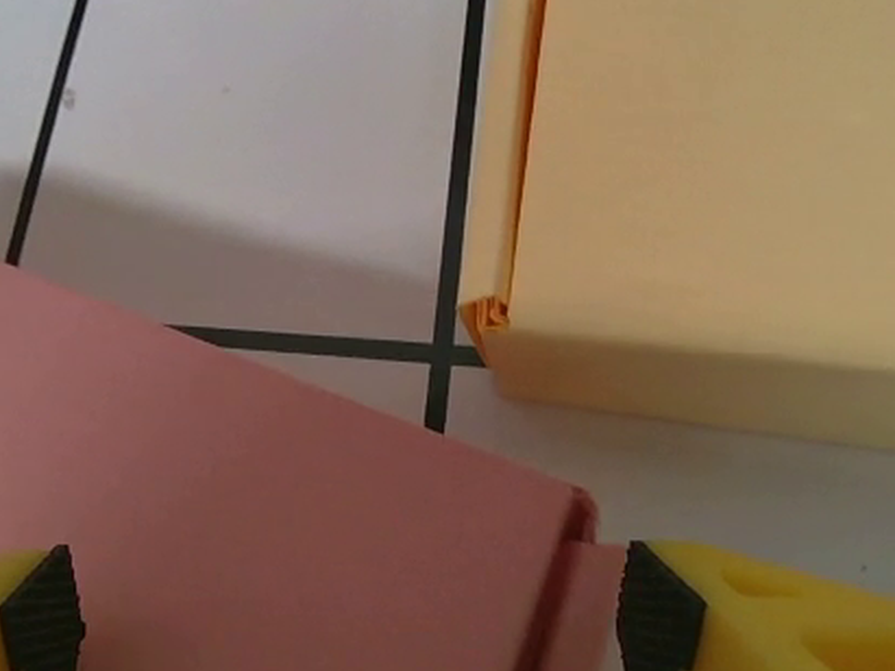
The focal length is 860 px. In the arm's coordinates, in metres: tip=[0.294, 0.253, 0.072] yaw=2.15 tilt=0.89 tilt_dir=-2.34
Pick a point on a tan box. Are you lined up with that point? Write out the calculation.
Tan box: pixel (748, 201)
Going straight down, the gripper lands at: (375, 596)
Gap right in the picture ~ 0.052 m
Gap up in the picture ~ 0.048 m
Picture right, in the arm's axes = (cos(yaw), sin(yaw)) = (cos(2.15), sin(2.15)) = (-0.547, 0.837)
Picture up, in the arm's axes = (-sin(yaw), cos(yaw)) = (-0.837, -0.547)
Move = gap right * picture right + gap up * picture up = 0.052 * (-0.547, 0.837) + 0.048 * (-0.837, -0.547) = (-0.069, 0.017) m
Goal = tip + move = (0.294, 0.253) + (-0.069, 0.017) = (0.225, 0.270) m
Length of the move = sqrt((-0.069)**2 + 0.017**2) = 0.071 m
Lined up (within 0.02 m)? 0.071 >= 0.02, so no
